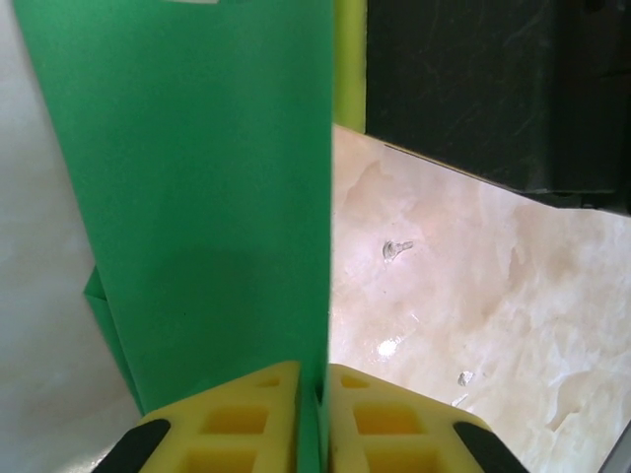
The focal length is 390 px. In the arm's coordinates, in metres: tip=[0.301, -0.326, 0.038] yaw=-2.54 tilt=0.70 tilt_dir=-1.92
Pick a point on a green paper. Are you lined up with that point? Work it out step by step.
Green paper: at (189, 110)
Where the gripper would land if lowered vertically: (269, 354)
Gap right in the picture ≈ -0.023 m
Gap up in the picture ≈ 0.065 m
Picture right, in the arm's axes = (cos(yaw), sin(yaw)) = (cos(-2.54), sin(-2.54)) = (-0.824, -0.566)
Picture up, in the arm's axes = (-sin(yaw), cos(yaw)) = (0.566, -0.824)
Move = gap right * picture right + gap up * picture up = -0.023 * (-0.824, -0.566) + 0.065 * (0.566, -0.824) = (0.056, -0.041) m
Goal = tip + move = (0.301, -0.326) + (0.056, -0.041) = (0.357, -0.367) m
Length of the move = sqrt(0.056^2 + (-0.041)^2) = 0.069 m
Lined up (within 0.02 m)? 0.069 >= 0.02, so no
